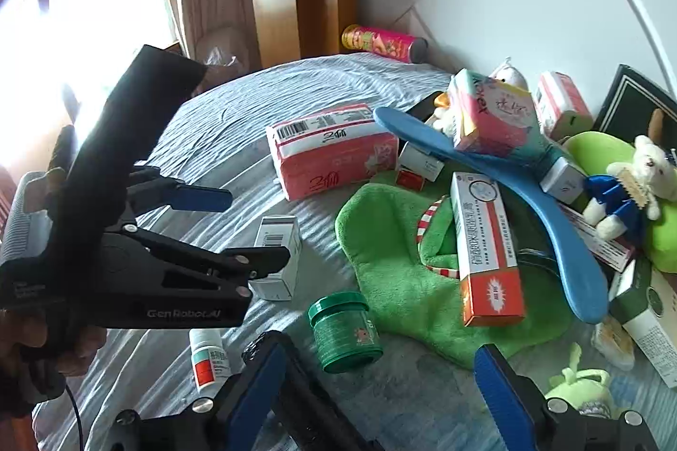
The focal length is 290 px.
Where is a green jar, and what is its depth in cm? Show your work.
Pixel: (347, 332)
Edge pixels: (314, 341), (373, 321)
Apparent size = √((373 - 314)² + (341 - 321)²) = 62 px
Real size ≈ 3.9 cm
Distance from the camera = focal length × real size / apparent size = 290 × 3.9 / 62 = 18.2 cm
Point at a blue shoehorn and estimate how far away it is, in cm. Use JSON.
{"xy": [542, 198], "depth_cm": 22.5}
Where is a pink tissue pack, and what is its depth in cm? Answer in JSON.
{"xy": [334, 150], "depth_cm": 24.9}
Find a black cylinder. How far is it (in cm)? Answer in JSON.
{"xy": [344, 442], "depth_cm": 14.5}
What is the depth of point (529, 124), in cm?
21.7
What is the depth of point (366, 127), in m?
0.258
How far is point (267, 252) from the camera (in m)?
0.164
